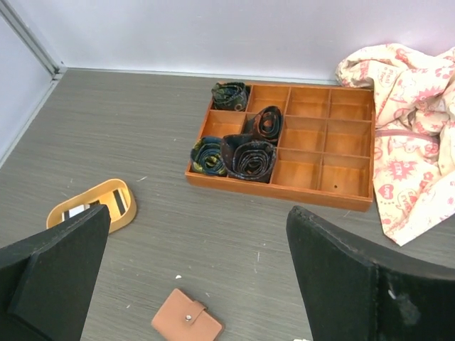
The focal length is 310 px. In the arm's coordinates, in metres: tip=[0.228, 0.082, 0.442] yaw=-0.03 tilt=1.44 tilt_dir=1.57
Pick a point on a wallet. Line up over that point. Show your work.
Wallet: pixel (183, 322)
Spot straight below the gripper: (257, 320)
Gap right in the picture: about -0.120 m
Gap up in the picture: about -0.003 m
Picture right, in the arm's axes = (cos(yaw), sin(yaw)) = (cos(-0.03), sin(-0.03)) = (1.000, -0.030)
Picture up, in the arm's axes = (-sin(yaw), cos(yaw)) = (0.030, 1.000)
Move = gap right * picture right + gap up * picture up = -0.120 * (1.000, -0.030) + (-0.003) * (0.030, 1.000) = (-0.120, 0.001) m
Target = tip + move = (0.228, 0.082) + (-0.120, 0.001) = (0.108, 0.083) m
Length of the move = sqrt((-0.120)^2 + 0.001^2) = 0.120 m
Lined up already (within 0.02 m)? 0.120 >= 0.02, so no
